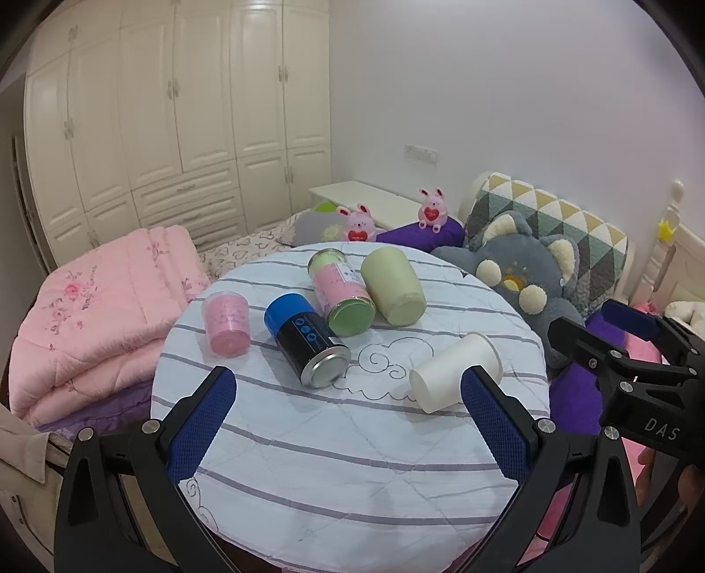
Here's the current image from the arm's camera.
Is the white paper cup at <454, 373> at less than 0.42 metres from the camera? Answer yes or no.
yes
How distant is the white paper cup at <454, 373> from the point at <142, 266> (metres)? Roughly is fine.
roughly 1.12 metres
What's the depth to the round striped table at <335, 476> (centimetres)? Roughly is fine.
Roughly 21 centimetres.
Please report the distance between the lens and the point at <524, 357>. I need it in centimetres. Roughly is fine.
It's about 31 centimetres away.
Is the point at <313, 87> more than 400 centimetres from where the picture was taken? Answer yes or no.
no
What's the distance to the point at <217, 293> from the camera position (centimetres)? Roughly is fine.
I'd estimate 34 centimetres.
